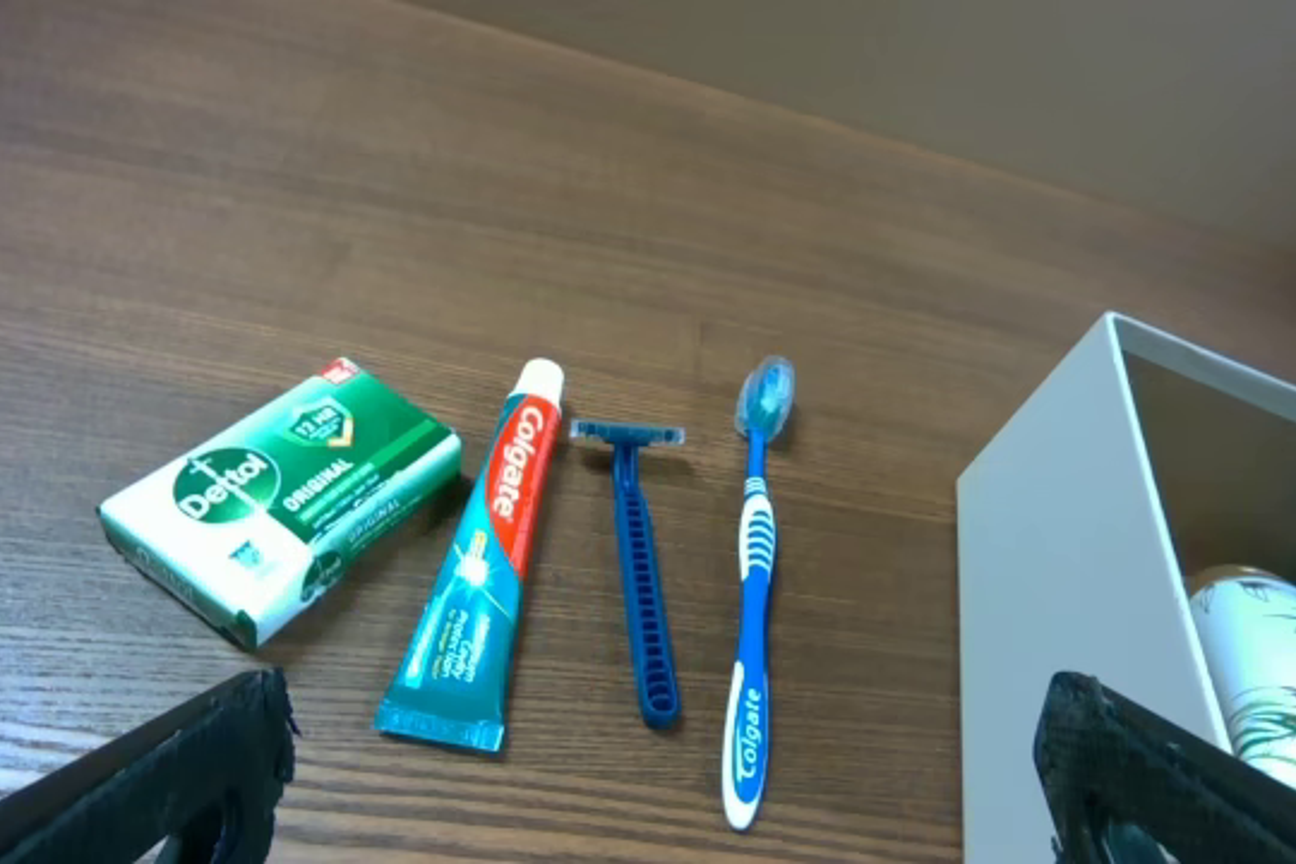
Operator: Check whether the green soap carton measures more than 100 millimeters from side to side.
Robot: No
